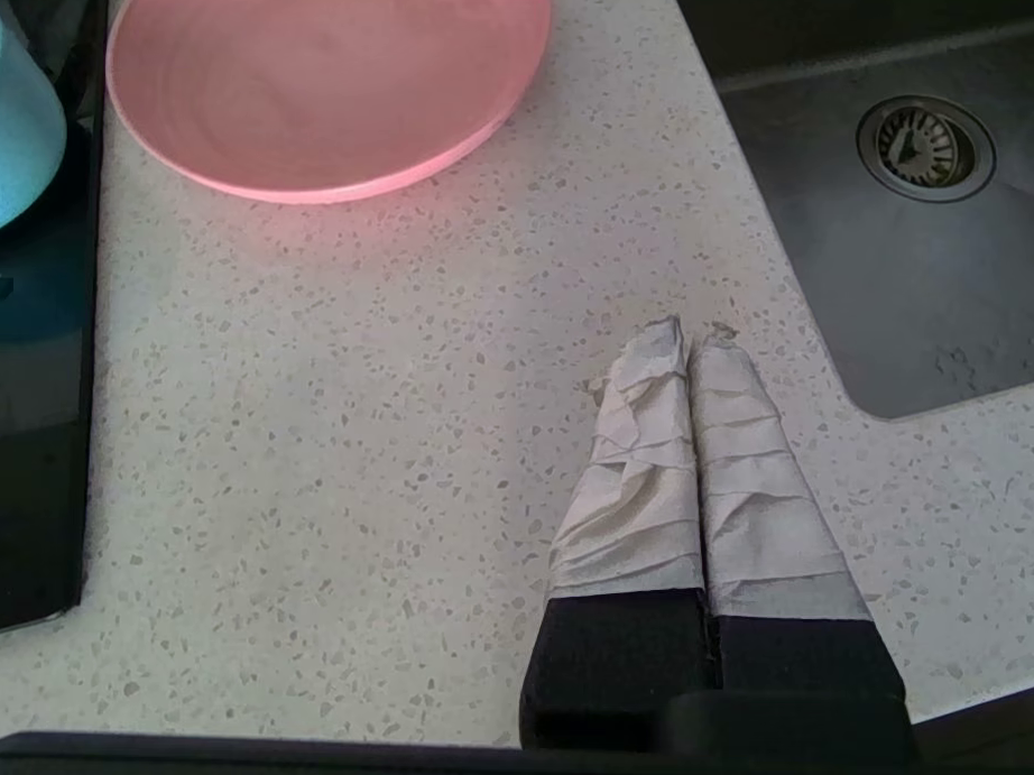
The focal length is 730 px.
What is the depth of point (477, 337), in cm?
29.7
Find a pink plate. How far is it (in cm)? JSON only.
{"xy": [325, 70], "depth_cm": 36.3}
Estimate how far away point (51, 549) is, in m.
0.26
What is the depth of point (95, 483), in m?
0.27
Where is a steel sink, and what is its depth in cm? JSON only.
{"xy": [1009, 270], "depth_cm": 56.4}
